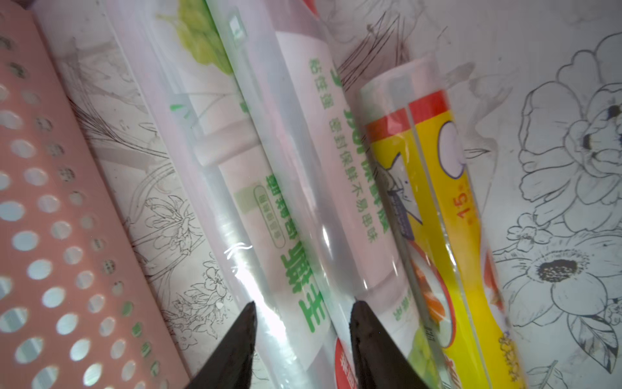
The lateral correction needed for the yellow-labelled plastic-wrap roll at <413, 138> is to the right.
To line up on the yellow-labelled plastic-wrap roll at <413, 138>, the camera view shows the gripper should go up.
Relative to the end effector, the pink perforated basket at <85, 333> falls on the left.
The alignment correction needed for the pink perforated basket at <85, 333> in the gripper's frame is 4.7 inches to the left and 1.1 inches down.
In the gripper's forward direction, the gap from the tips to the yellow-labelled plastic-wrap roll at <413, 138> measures 1.4 inches.
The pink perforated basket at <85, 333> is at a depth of 4.6 inches.
